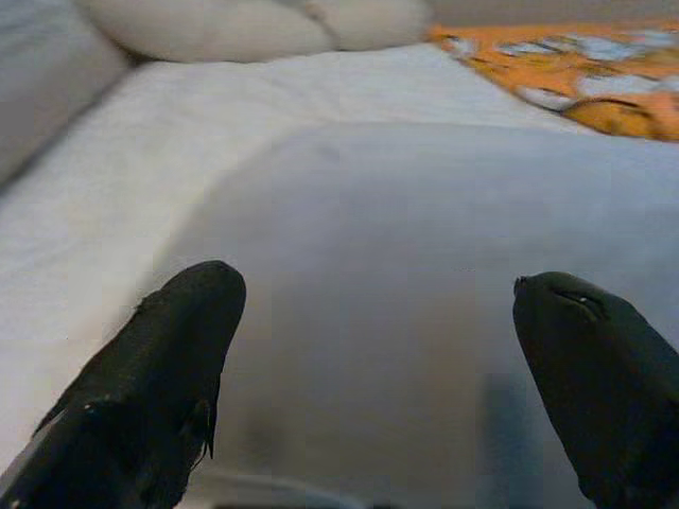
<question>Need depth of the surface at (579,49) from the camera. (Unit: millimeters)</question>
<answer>877 mm</answer>
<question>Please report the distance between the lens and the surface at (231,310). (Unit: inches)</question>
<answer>3.8 in</answer>
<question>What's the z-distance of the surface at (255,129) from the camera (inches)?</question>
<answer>24.3 in</answer>
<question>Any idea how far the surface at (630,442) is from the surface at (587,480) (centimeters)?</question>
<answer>1.4 cm</answer>
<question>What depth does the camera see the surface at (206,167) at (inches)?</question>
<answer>20.8 in</answer>
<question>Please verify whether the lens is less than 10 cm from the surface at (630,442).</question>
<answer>yes</answer>
